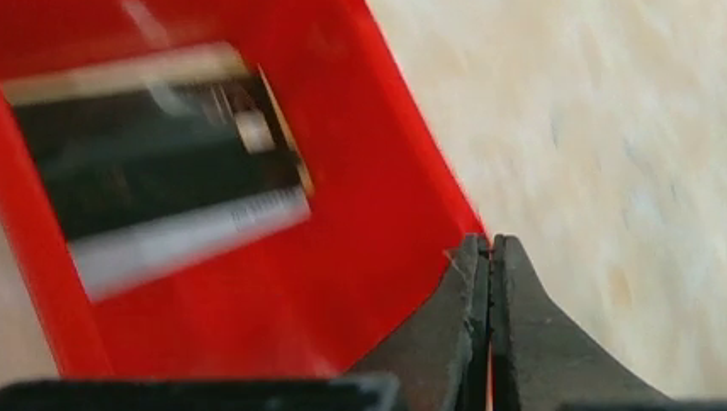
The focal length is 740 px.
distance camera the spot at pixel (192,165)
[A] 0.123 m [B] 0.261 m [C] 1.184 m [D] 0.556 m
B
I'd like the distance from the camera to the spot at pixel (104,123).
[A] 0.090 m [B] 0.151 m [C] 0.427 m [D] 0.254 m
D
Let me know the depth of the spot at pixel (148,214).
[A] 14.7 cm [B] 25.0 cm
B
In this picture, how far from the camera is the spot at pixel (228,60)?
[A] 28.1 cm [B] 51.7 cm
A
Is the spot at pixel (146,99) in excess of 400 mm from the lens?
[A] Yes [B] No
B
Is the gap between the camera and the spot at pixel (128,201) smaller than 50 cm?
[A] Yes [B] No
A
